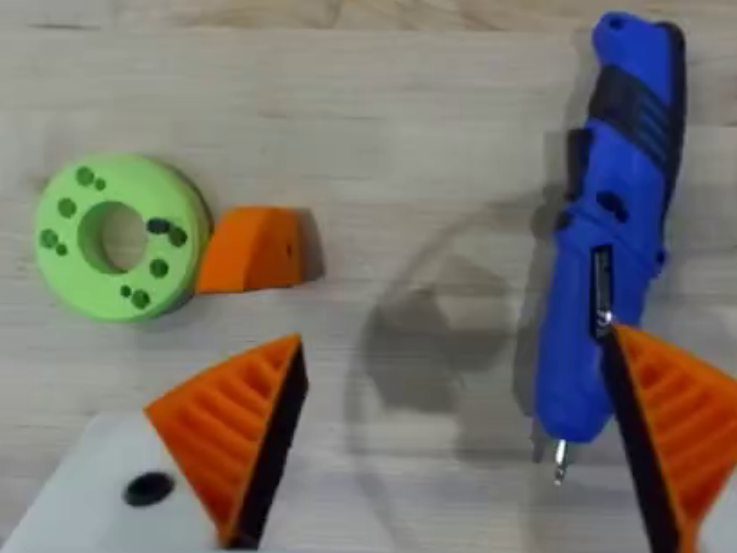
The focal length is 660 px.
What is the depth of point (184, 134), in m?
0.35
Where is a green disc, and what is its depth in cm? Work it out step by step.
Location: (112, 294)
Edge pixels: (90, 316), (144, 159)
Span in the image = √((144 - 90)² + (316 - 159)²) = 166 px
Actual span ≈ 8.7 cm
Depth = focal length · actual span / span in the image = 660 · 8.7 / 166 = 34.6 cm
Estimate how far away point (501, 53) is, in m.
0.34
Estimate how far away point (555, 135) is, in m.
0.34
